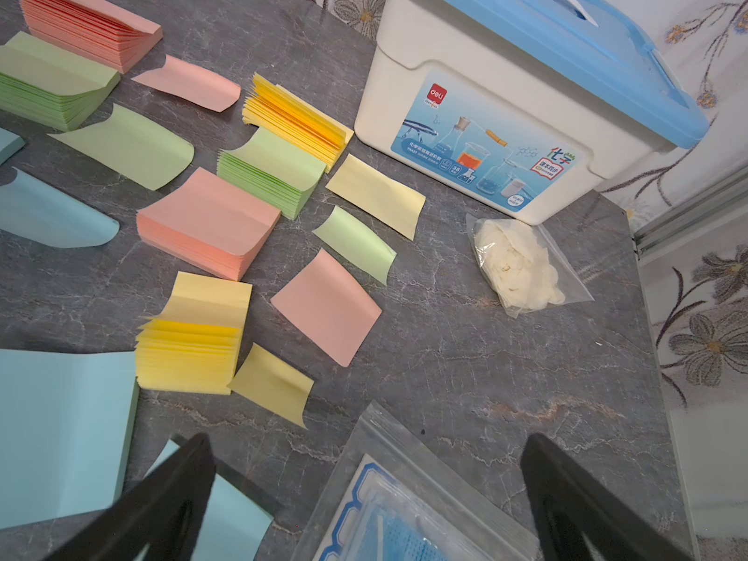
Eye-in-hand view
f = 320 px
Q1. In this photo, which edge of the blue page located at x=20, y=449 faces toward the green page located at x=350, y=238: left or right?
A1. right

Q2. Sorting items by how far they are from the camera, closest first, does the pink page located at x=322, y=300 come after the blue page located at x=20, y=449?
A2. yes

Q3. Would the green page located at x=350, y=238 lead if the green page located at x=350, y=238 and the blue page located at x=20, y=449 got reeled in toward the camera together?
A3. no

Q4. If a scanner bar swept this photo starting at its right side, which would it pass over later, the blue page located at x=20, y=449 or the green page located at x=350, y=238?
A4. the blue page

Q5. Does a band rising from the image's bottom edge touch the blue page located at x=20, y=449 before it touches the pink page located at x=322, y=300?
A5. yes

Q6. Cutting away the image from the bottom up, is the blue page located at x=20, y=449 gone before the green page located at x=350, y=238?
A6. yes

